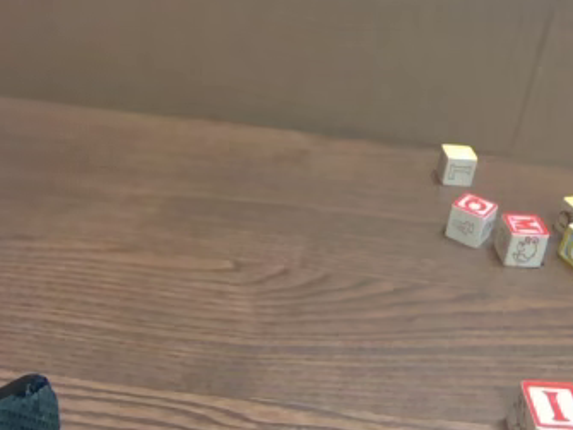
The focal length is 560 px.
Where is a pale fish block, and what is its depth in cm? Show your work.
Location: (522, 235)
Endpoints: (495, 240), (548, 240)
Size in pixels = 548 - 495 = 53 px
True size ~ 4.0 cm
Distance = focal length * true size / size in pixels = 560 * 4.0 / 53 = 42.3 cm
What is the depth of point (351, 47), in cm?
58.2
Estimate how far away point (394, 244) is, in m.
0.444
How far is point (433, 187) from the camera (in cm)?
53.9
